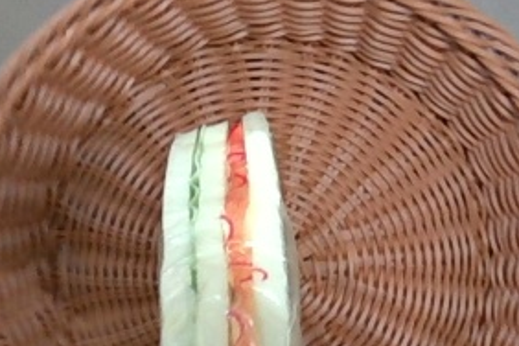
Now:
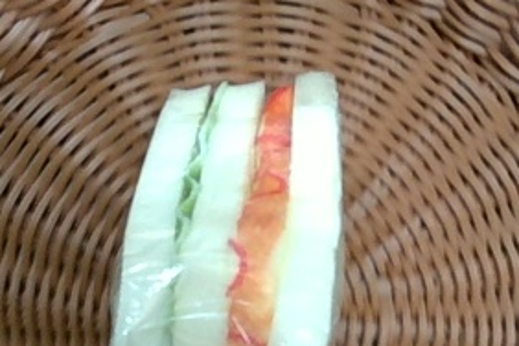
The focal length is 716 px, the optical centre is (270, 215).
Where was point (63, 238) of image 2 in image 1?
[136, 237]
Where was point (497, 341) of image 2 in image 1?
[429, 258]
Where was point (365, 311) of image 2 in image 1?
[336, 253]
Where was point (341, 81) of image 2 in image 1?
[297, 105]
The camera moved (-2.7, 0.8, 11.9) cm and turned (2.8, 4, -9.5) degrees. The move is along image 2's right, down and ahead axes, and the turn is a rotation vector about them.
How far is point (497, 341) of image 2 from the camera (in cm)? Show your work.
Match in image 1: (429, 258)
Lens distortion: small
Without the rotation = (429, 258) rotated by (-2.8, -4, 9.5) degrees = (366, 314)
Parallax in x = 366 - 497 = -131 px
Pixels from centre = 366 - 270 = 96 px
Depth = (focal length * move right - pixels from centre * move ahead) / parallax = (716 * (-2.7) - 96 * 11.9) / (-131) = (-1933.2 - 1142.4) / (-131) = -3075.6 / (-131) = 23.5 cm
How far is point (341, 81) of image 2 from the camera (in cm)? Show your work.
Match in image 1: (297, 105)
Lens distortion: small
Without the rotation = (297, 105) rotated by (-2.8, -4, 9.5) degrees = (262, 142)
Parallax in x = 262 - 341 = -79 px
Pixels from centre = 262 - 270 = -8 px
Depth = (focal length * move right - pixels from centre * move ahead) / parallax = (716 * (-2.7) - (-8) * 11.9) / (-79) = (-1933.2 - (-95.2)) / (-79) = -1838 / (-79) = 23.3 cm
